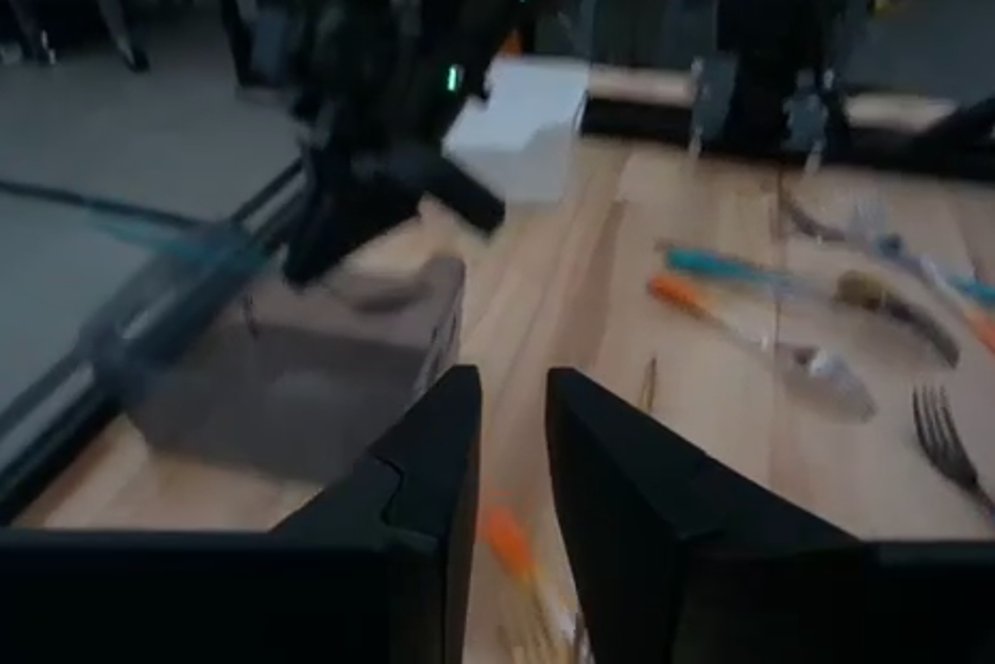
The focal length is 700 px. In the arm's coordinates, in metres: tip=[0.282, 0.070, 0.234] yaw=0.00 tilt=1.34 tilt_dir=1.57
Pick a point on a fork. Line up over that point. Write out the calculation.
Fork: pixel (938, 438)
Where the gripper would land: below the image
Offset right in the image ≈ 0.257 m
Offset up in the image ≈ 0.199 m
Image right, in the arm's axes = (cos(yaw), sin(yaw)) = (cos(0.00), sin(0.00)) = (1.000, 0.000)
Image up, in the arm's axes = (-sin(yaw), cos(yaw)) = (0.000, 1.000)
Move = offset right × image right + offset up × image up = 0.257 × (1.000, 0.000) + 0.199 × (0.000, 1.000) = (0.257, 0.199) m
Target = tip + move = (0.282, 0.070) + (0.257, 0.199) = (0.539, 0.269) m
Distance to move = √(0.257² + 0.199²) = 0.325 m
Lined up already (within 0.02 m)? 0.325 ≥ 0.02, so no
